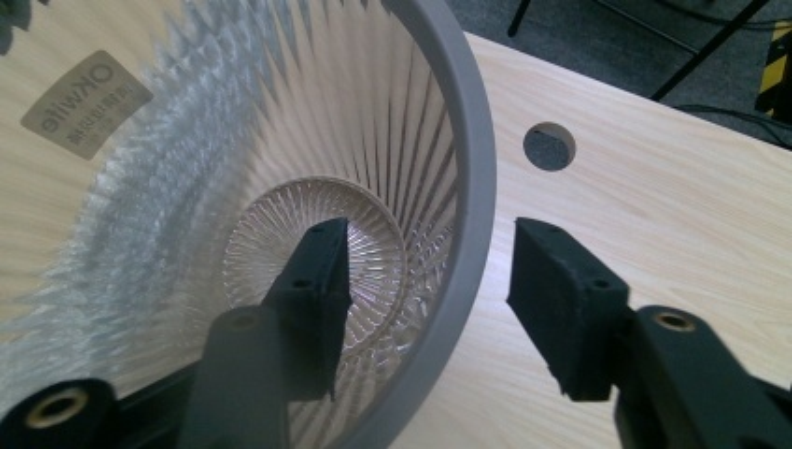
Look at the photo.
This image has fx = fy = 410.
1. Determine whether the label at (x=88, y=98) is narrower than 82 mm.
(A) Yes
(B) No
(A) Yes
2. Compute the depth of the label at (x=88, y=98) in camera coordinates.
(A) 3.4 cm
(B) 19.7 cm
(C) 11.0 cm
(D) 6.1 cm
(B) 19.7 cm
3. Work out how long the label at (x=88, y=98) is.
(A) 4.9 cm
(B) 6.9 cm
(A) 4.9 cm
